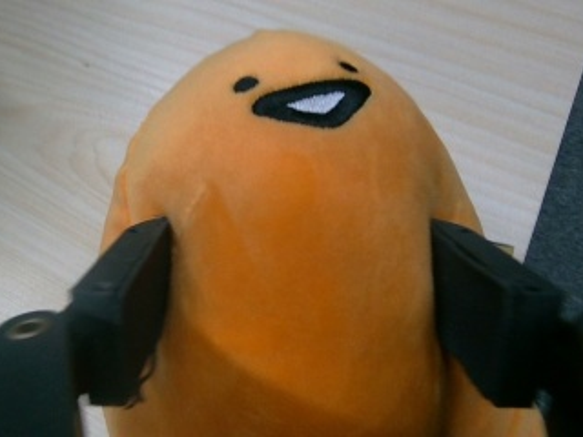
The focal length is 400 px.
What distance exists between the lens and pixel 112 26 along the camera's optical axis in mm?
232

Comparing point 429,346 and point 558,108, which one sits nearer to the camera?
point 429,346

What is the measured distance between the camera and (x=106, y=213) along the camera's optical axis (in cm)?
19.3

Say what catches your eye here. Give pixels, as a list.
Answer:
- plush (301, 164)

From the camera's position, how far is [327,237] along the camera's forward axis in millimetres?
79

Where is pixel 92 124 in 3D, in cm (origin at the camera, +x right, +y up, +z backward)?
(-11.0, 5.2, -21.0)

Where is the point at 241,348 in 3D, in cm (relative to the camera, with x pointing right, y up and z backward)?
(-1.0, -2.5, -7.6)

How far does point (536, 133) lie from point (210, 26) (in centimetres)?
18.5

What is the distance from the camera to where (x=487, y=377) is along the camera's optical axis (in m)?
0.070

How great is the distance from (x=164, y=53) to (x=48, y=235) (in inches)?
4.77

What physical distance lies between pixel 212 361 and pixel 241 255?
0.071ft

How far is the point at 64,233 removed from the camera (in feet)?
0.622

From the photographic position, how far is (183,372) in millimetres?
80

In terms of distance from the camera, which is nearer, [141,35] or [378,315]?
[378,315]

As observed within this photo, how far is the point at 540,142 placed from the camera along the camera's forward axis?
20.3 cm

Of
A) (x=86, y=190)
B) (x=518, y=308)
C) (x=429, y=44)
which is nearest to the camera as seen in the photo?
(x=518, y=308)

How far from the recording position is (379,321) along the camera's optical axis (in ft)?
0.263

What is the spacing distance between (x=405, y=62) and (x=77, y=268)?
0.201 meters
